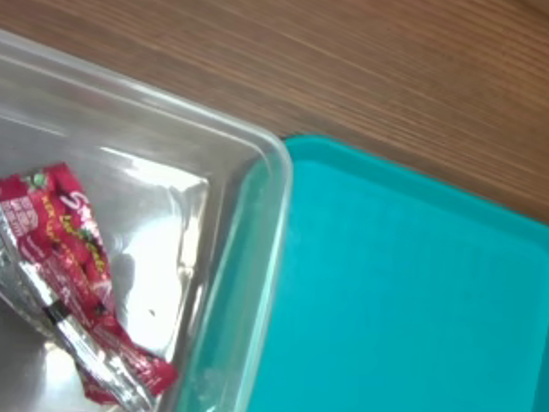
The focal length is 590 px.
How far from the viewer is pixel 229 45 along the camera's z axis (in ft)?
1.288

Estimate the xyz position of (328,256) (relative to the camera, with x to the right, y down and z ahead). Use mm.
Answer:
(38, 35, 402)

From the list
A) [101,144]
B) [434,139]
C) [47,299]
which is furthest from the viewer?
[434,139]

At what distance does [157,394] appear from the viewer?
1.069 feet

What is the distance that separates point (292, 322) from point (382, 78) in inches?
7.45

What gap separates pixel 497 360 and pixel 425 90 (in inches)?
8.82

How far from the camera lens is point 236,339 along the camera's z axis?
0.950 ft

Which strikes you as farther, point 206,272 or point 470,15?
point 470,15

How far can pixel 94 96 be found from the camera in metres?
0.269

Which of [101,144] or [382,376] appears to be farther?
[382,376]

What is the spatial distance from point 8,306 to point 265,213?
14.8cm

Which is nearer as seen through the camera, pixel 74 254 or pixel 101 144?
pixel 74 254

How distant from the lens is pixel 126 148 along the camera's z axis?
358 millimetres

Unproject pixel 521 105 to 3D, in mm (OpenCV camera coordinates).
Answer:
(210, -87, 477)

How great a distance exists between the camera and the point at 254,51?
0.398 m

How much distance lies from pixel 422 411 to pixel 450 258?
0.118m

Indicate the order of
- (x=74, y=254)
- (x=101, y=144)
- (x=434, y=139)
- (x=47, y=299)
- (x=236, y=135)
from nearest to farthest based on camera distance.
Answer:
1. (x=236, y=135)
2. (x=47, y=299)
3. (x=74, y=254)
4. (x=101, y=144)
5. (x=434, y=139)

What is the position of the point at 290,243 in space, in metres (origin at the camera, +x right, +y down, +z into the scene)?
(0.012, 0.025, 0.393)

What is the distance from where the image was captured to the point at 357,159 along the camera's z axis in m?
0.402

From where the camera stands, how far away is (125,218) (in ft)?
1.171

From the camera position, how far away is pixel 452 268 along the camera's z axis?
0.437m

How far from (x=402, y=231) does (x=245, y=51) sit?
16.5 cm

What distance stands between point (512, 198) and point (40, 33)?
35.4 centimetres
